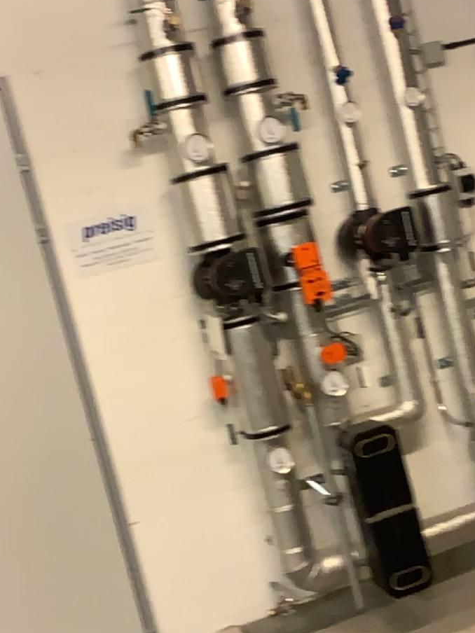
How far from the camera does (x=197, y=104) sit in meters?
3.94

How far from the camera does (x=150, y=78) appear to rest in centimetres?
392

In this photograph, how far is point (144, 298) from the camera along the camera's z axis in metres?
4.04

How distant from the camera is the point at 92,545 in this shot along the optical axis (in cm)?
399

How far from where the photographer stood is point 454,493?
4374 millimetres

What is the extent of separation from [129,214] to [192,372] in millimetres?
614

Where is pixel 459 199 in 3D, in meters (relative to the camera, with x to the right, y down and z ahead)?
(0.86, -0.46, 4.30)

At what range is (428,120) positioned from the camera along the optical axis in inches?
169

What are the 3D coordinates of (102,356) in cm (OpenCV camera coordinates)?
(-48, 14, 399)

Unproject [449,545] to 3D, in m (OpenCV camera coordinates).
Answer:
(0.84, 0.91, 4.43)

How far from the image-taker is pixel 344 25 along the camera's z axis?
4172mm

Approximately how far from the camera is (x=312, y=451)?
13.6ft

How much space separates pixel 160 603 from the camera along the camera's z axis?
407 centimetres
